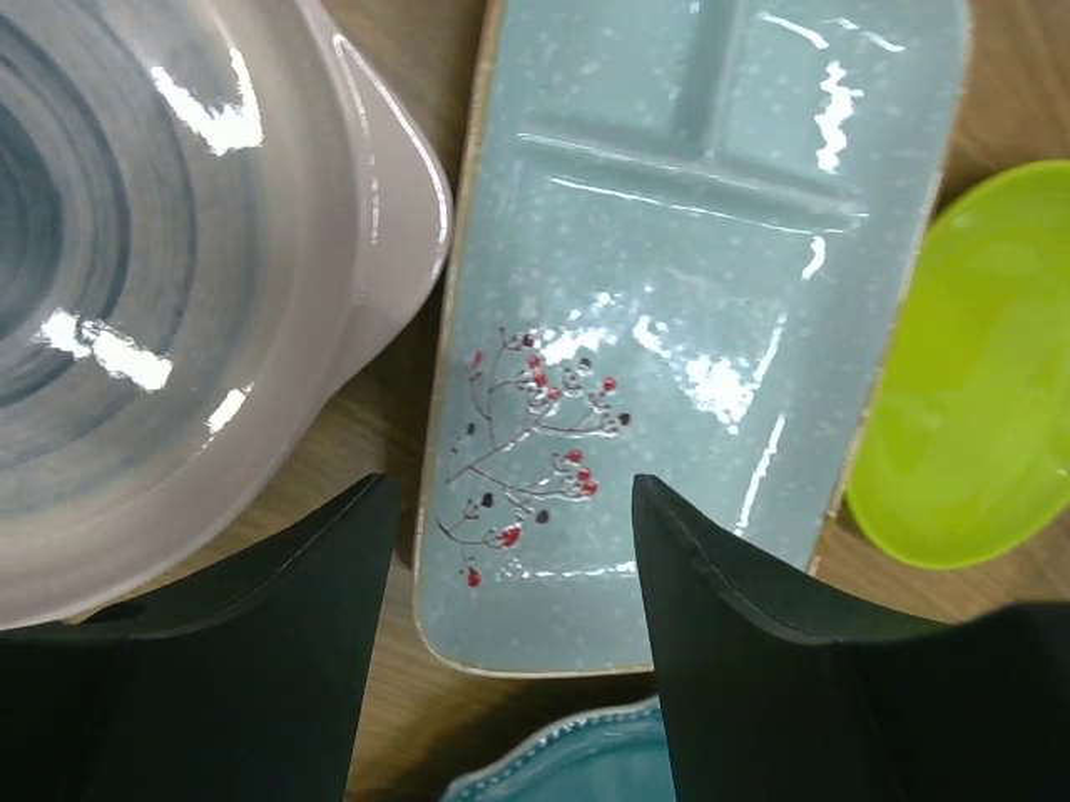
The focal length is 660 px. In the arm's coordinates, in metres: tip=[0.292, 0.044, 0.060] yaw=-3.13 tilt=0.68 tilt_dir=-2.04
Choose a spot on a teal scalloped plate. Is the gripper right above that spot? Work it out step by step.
Teal scalloped plate: at (569, 761)
Where the gripper would land: (480, 453)
Offset right in the picture ≈ 0.030 m
Offset up in the picture ≈ -0.118 m
Picture right, in the arm's axes = (cos(yaw), sin(yaw)) = (cos(-3.13), sin(-3.13)) = (-1.000, -0.012)
Picture up, in the arm's axes = (-sin(yaw), cos(yaw)) = (0.012, -1.000)
Move = offset right · picture right + offset up · picture up = 0.030 · (-1.000, -0.012) + (-0.118) · (0.012, -1.000) = (-0.031, 0.118) m
New position = tip + move = (0.292, 0.044) + (-0.031, 0.118) = (0.261, 0.162) m
Length of the move = √((-0.031)² + 0.118²) = 0.122 m
Lined up (within 0.02 m)? 0.122 ≥ 0.02, so no
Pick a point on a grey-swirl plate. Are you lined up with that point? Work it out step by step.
Grey-swirl plate: at (134, 284)
Where the gripper would land: (480, 453)
Offset right in the picture ≈ -0.074 m
Offset up in the picture ≈ 0.047 m
Picture right, in the arm's axes = (cos(yaw), sin(yaw)) = (cos(-3.13), sin(-3.13)) = (-1.000, -0.012)
Picture up, in the arm's axes = (-sin(yaw), cos(yaw)) = (0.012, -1.000)
Move = offset right · picture right + offset up · picture up = -0.074 · (-1.000, -0.012) + 0.047 · (0.012, -1.000) = (0.075, -0.046) m
New position = tip + move = (0.292, 0.044) + (0.075, -0.046) = (0.367, -0.002) m
Length of the move = √(0.075² + (-0.046)²) = 0.088 m
Lined up (within 0.02 m)? 0.088 ≥ 0.02, so no
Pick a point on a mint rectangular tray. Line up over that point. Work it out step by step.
Mint rectangular tray: at (669, 284)
Where the gripper would land: (480, 453)
Offset right in the picture ≈ 0.057 m
Offset up in the picture ≈ 0.041 m
Picture right, in the arm's axes = (cos(yaw), sin(yaw)) = (cos(-3.13), sin(-3.13)) = (-1.000, -0.012)
Picture up, in the arm's axes = (-sin(yaw), cos(yaw)) = (0.012, -1.000)
Move = offset right · picture right + offset up · picture up = 0.057 · (-1.000, -0.012) + 0.041 · (0.012, -1.000) = (-0.057, -0.042) m
New position = tip + move = (0.292, 0.044) + (-0.057, -0.042) = (0.235, 0.002) m
Length of the move = √((-0.057)² + (-0.042)²) = 0.071 m
Lined up before moving (within 0.02 m)? 0.071 ≥ 0.02, so no
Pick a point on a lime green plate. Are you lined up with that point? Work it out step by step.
Lime green plate: at (970, 401)
Where the gripper would land: (480, 453)
Offset right in the picture ≈ 0.196 m
Offset up in the picture ≈ -0.008 m (measured parallel to the ground, though from here the point appears above the landing spot)
Picture right, in the arm's axes = (cos(yaw), sin(yaw)) = (cos(-3.13), sin(-3.13)) = (-1.000, -0.012)
Picture up, in the arm's axes = (-sin(yaw), cos(yaw)) = (0.012, -1.000)
Move = offset right · picture right + offset up · picture up = 0.196 · (-1.000, -0.012) + (-0.008) · (0.012, -1.000) = (-0.196, 0.006) m
New position = tip + move = (0.292, 0.044) + (-0.196, 0.006) = (0.096, 0.050) m
Length of the move = √((-0.196)² + 0.006²) = 0.196 m
Lined up (within 0.02 m)? 0.196 ≥ 0.02, so no
